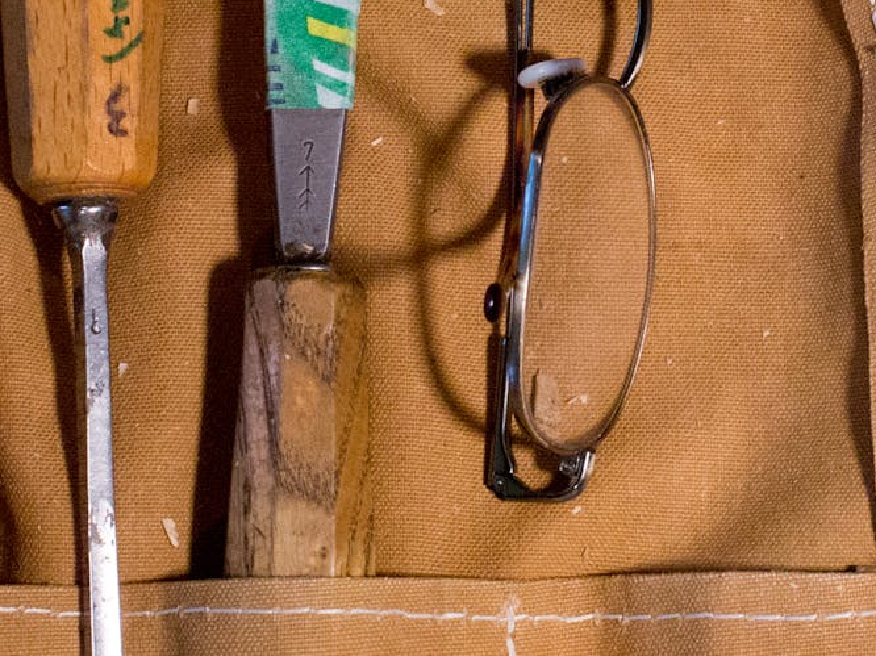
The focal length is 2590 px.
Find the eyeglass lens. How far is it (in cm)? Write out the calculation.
Pixel: (584, 267)
Edge pixels: (568, 450), (603, 79)
Apparent span = √((603 − 568)² + (450 − 79)²) = 373 px
Real span ≈ 5.4 cm
Depth = focal length × real span ÷ apparent span = 2590 × 5.4 ÷ 373 = 37.5 cm
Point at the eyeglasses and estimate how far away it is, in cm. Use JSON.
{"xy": [587, 113], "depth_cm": 37.4}
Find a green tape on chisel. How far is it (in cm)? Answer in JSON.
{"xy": [311, 25], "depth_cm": 37.1}
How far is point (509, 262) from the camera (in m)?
0.373
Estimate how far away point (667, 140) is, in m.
0.384
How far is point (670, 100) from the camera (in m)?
0.384
